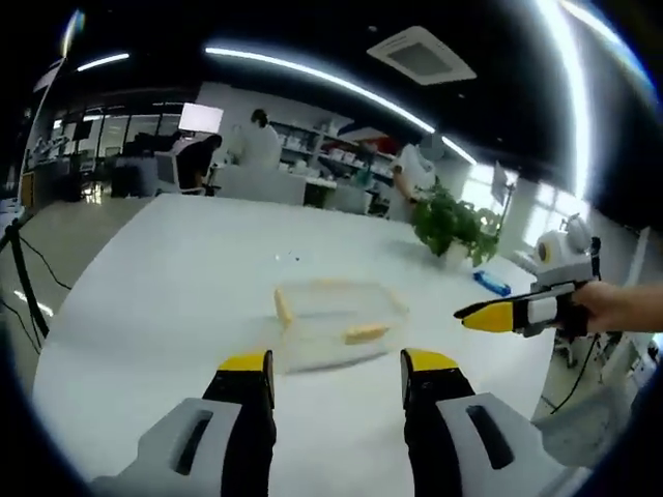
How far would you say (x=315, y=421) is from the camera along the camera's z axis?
17.9 centimetres

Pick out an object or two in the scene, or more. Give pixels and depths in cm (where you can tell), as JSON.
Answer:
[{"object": "container", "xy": [337, 319]}, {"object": "counter", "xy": [155, 300], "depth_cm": 25.1}]

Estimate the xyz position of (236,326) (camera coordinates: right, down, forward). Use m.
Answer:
(-0.145, 0.112, 0.278)

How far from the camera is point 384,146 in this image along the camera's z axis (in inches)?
194.43

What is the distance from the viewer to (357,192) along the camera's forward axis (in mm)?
2514

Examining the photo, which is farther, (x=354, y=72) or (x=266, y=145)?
(x=354, y=72)

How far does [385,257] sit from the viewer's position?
0.72 meters

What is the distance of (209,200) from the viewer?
0.83 metres

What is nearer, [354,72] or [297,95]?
[354,72]

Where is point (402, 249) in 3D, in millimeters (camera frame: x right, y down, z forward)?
(263, 2, 875)

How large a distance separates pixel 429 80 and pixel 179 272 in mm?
2947

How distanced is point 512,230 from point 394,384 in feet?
14.57

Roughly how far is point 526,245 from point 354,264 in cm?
417.8

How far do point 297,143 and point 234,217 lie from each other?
4.30 metres

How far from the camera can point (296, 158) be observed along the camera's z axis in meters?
4.52

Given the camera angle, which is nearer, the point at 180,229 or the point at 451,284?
the point at 180,229

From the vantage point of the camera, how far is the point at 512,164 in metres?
3.16

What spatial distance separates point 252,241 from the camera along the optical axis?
559 millimetres
